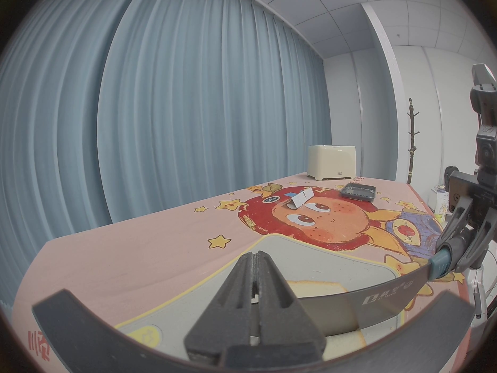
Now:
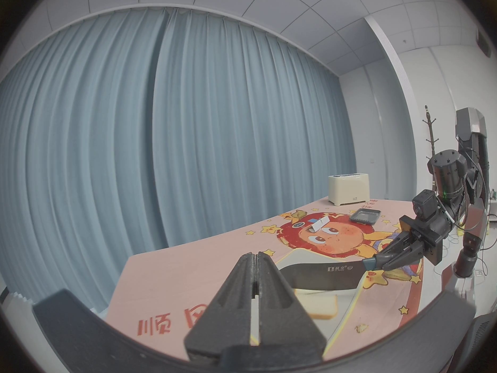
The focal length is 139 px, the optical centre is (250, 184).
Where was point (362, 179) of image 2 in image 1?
[349, 151]
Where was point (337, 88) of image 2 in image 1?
[320, 70]
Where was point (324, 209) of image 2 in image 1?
[304, 183]
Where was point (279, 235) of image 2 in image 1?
[241, 213]
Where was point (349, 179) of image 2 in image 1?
[333, 149]
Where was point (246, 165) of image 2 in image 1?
[211, 133]
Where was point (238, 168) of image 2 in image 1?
[201, 136]
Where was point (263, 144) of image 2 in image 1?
[233, 112]
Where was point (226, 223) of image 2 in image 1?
[185, 202]
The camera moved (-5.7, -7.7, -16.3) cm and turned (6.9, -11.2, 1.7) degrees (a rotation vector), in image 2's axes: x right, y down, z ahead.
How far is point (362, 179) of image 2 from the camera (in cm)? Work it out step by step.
In image 1: (349, 151)
Lens distortion: too large to triangulate
Depth ≈ 62.9 cm
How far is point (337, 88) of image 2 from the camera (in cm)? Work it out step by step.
In image 1: (320, 70)
Lens distortion: too large to triangulate
Depth ≈ 210.5 cm
